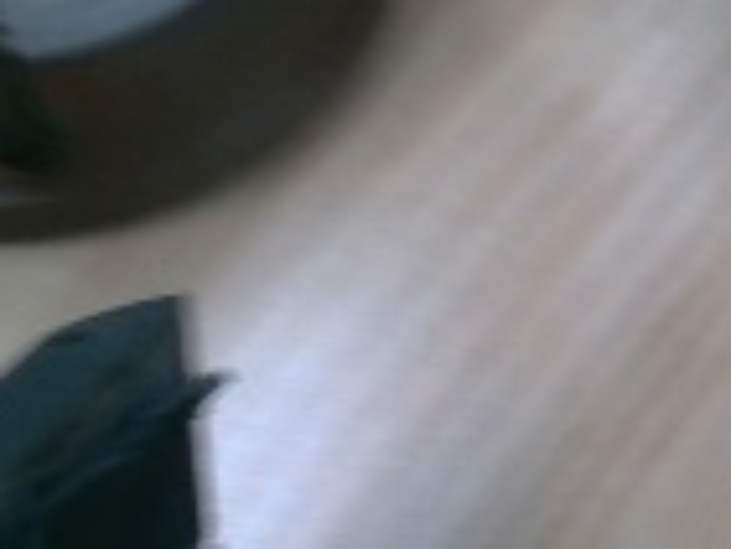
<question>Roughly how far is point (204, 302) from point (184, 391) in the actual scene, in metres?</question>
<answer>About 0.064 metres.</answer>
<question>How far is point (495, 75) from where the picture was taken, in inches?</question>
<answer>About 6.8 inches.</answer>
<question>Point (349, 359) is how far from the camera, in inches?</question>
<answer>About 5.9 inches.</answer>
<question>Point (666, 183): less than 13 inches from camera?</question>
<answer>Yes.</answer>
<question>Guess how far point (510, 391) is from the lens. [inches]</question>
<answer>About 5.8 inches.</answer>
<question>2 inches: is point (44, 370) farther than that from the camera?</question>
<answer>Yes.</answer>
